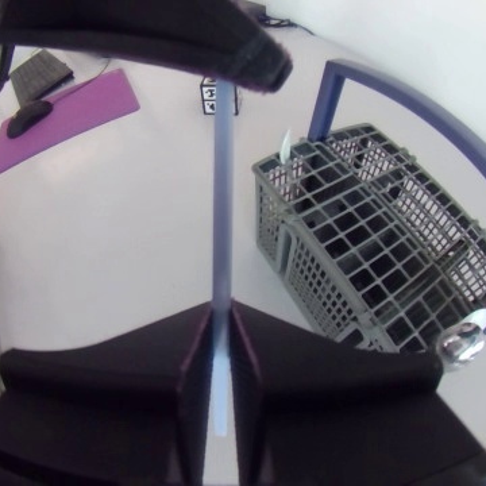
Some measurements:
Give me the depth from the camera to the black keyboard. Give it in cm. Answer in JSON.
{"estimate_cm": 71.5}

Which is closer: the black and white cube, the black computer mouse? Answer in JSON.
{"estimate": "black and white cube"}

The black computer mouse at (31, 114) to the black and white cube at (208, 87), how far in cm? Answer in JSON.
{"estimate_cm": 40.9}

